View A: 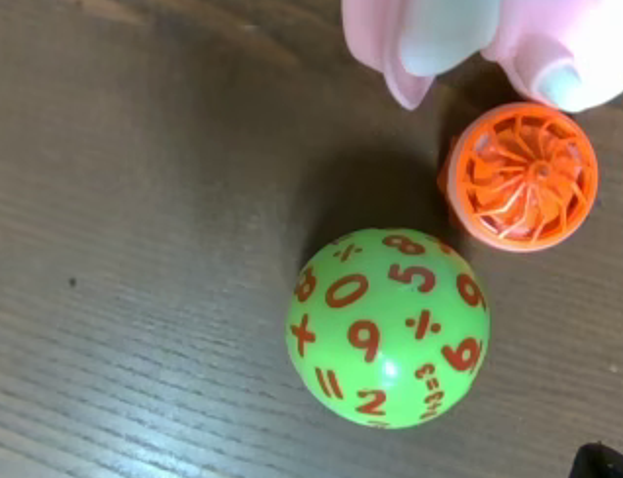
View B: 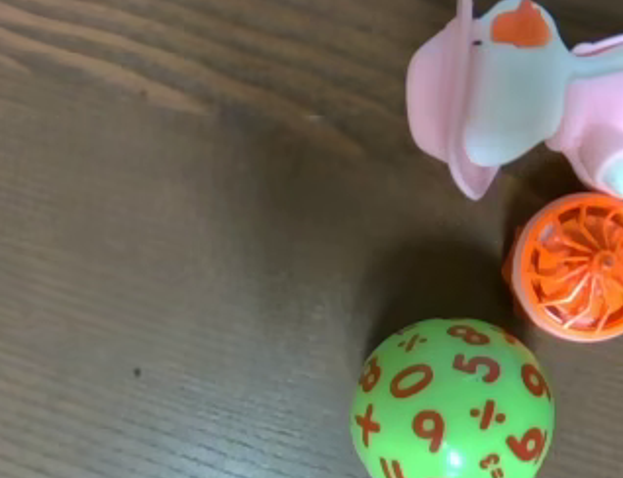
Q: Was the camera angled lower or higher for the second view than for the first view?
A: higher
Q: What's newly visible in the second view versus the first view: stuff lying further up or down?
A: up
